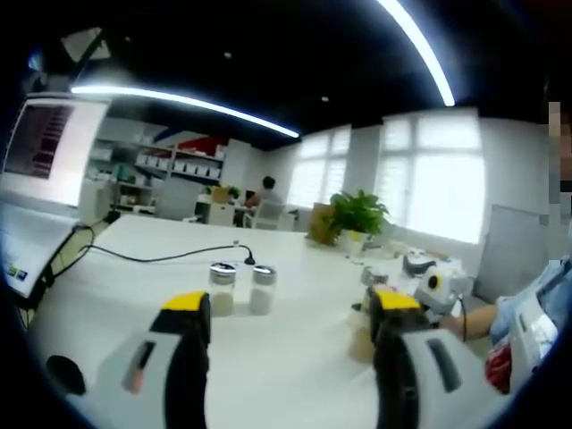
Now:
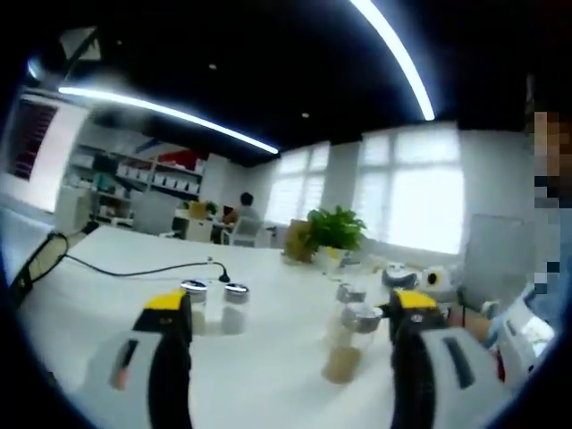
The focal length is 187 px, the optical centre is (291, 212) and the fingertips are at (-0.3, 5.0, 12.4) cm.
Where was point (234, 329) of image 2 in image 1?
[261, 310]
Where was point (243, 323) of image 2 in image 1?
[270, 304]
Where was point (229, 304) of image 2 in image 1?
[257, 285]
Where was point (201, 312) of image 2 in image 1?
[230, 294]
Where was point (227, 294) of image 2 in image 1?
[255, 276]
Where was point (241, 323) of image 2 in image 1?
[268, 304]
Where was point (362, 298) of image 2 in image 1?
[385, 281]
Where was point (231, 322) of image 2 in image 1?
[259, 303]
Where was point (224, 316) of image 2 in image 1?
[252, 297]
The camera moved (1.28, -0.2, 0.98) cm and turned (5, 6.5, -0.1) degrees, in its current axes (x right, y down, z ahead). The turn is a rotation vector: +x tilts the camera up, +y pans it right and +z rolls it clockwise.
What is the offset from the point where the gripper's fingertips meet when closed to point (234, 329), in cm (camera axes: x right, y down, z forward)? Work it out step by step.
Same point in image 1: (261, 310)
Lens distortion: too large to triangulate
Depth ~ 27.9 cm
Right of the camera ~ -10.3 cm
Down from the camera ~ 21.1 cm
From the fingertips = (right, down, depth) - fingertips = (-10.3, 21.1, 27.9) - (-0.3, 5.0, 12.4) = (-10.0, 16.1, 15.5) cm
Between the fingers? no
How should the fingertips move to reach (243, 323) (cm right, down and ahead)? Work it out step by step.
Same point in image 1: (270, 304)
Lens distortion: too large to triangulate
Depth ~ 29.3 cm
Right of the camera ~ -8.9 cm
Down from the camera ~ 20.6 cm
From the fingertips = (right, down, depth) - fingertips = (-8.9, 20.6, 29.3) - (-0.3, 5.0, 12.4) = (-8.6, 15.6, 16.9) cm
Between the fingers? no
